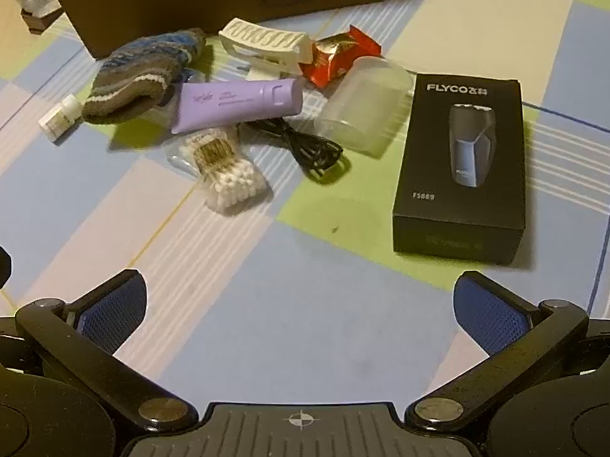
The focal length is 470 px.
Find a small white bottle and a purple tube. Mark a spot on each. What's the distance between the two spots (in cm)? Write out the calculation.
Small white bottle: at (58, 117), depth ≈ 42.6 cm
Purple tube: at (239, 102), depth ≈ 35.7 cm
Difference across the image ≈ 19.6 cm
Depth difference = 42.6 − 35.7 = 6.9 cm
Distance = √(difference across the image² + depth difference²) = √(19.6² + 6.9²) = 20.8 cm
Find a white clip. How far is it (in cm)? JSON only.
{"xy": [264, 45], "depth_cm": 39.8}
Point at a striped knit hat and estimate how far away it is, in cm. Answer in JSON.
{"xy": [142, 80], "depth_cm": 36.5}
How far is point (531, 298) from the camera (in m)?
0.261
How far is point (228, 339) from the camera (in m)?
0.285
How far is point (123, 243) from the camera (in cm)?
34.6
